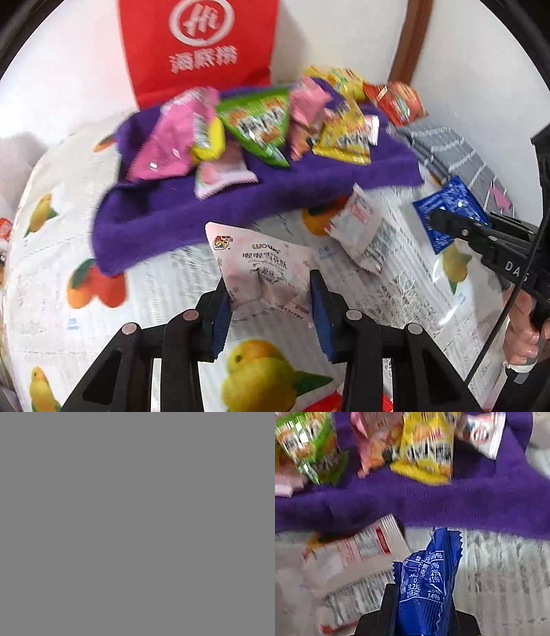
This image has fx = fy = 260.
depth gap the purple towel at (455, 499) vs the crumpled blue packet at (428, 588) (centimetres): 8.3
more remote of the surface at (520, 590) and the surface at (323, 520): surface at (323, 520)
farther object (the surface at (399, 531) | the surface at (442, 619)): surface at (399, 531)
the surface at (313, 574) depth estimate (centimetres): 18.0
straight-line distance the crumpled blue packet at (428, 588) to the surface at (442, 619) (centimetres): 1.3
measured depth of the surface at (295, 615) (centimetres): 17.5
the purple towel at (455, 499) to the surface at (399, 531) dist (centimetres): 4.8
